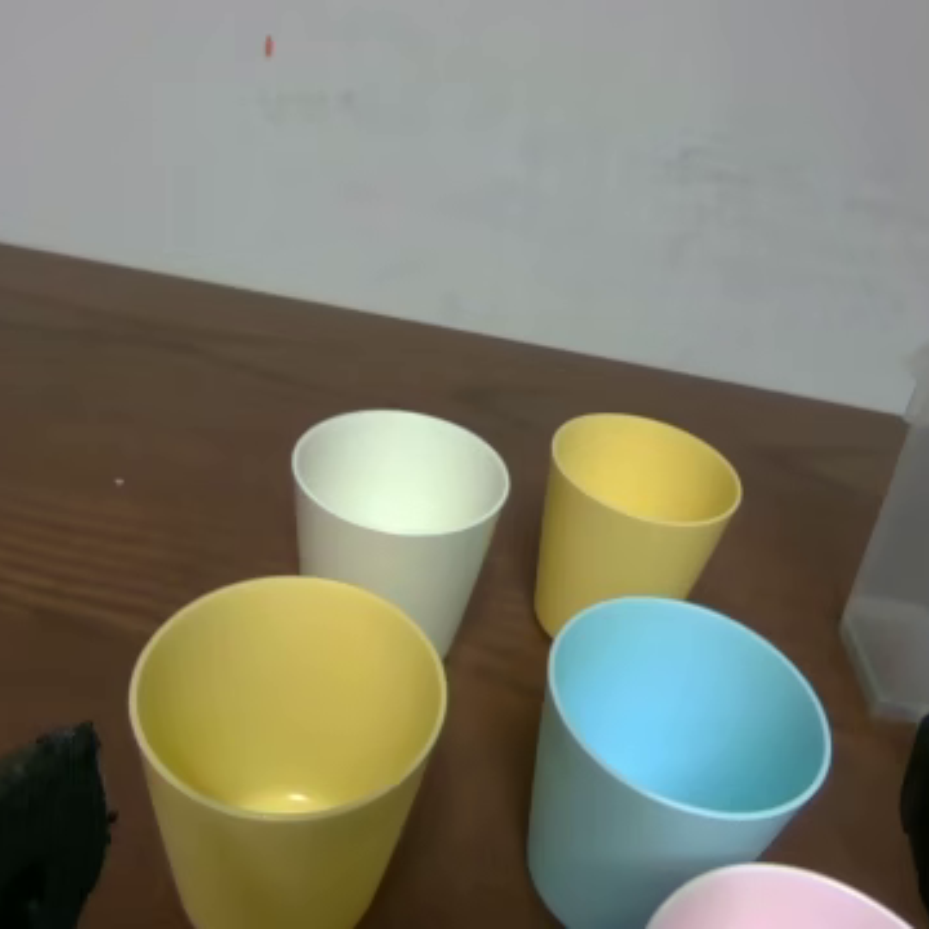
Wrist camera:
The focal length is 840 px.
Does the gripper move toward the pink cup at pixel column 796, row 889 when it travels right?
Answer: yep
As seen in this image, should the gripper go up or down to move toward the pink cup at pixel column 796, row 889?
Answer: down
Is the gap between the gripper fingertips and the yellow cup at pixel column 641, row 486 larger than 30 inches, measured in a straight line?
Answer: nope
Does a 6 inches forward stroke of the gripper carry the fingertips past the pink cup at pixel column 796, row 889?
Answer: yep
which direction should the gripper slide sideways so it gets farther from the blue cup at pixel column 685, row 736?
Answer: left
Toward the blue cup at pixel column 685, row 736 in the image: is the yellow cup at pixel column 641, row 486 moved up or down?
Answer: down
